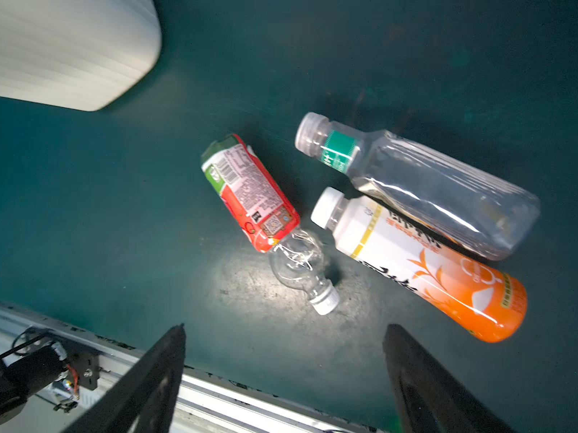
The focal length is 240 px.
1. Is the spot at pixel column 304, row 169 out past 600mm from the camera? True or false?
false
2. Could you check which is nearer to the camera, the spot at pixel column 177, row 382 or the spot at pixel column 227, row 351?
the spot at pixel column 177, row 382
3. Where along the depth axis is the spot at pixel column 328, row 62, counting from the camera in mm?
272mm
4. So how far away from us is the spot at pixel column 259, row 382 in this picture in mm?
344mm
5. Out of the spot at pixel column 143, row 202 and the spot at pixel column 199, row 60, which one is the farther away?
the spot at pixel column 143, row 202
